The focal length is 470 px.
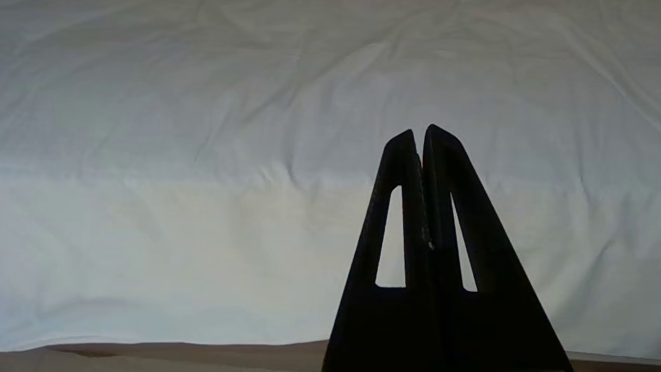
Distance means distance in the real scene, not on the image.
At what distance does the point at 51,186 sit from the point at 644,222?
50.2cm

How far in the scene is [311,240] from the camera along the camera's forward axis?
0.416 meters

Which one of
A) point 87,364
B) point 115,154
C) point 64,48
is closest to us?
point 115,154

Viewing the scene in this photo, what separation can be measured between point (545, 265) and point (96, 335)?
19.67 inches

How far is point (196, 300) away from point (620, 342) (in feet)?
1.409

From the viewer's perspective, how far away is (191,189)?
0.406m

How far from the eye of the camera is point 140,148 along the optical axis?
417mm

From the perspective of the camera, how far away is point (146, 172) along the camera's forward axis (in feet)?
1.350

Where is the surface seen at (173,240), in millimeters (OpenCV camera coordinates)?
(-143, 49, 449)

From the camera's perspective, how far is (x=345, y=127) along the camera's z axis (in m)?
0.394

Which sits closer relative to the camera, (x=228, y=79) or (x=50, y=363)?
(x=228, y=79)

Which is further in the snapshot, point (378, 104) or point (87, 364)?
point (87, 364)

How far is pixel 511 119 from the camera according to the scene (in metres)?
0.376

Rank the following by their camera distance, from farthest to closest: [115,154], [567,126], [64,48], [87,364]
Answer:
[87,364], [64,48], [115,154], [567,126]

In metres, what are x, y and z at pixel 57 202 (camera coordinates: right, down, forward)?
(-0.244, 0.014, 0.447)

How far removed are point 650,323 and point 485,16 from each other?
34.7 centimetres

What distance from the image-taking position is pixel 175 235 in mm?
444

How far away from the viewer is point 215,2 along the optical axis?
552 mm

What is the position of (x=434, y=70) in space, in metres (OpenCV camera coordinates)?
(0.095, -0.105, 0.413)

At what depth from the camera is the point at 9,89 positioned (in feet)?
1.543

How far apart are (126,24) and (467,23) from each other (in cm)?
37.1

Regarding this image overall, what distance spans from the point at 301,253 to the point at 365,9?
0.278 m

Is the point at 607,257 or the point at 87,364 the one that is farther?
the point at 87,364
